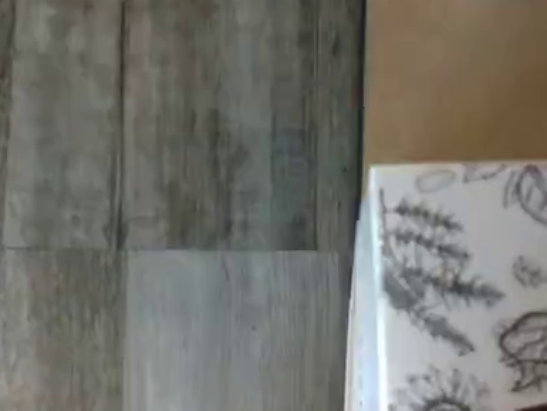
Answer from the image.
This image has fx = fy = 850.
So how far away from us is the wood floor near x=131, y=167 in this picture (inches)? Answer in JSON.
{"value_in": 15.2}
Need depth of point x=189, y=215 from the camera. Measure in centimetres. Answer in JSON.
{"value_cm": 38.3}
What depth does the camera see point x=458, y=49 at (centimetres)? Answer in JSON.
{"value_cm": 30.7}
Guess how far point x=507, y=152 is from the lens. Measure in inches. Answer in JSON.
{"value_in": 11.9}
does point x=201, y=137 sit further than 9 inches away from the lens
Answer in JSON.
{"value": true}
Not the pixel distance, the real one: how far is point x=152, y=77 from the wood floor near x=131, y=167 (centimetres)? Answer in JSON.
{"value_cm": 4.1}
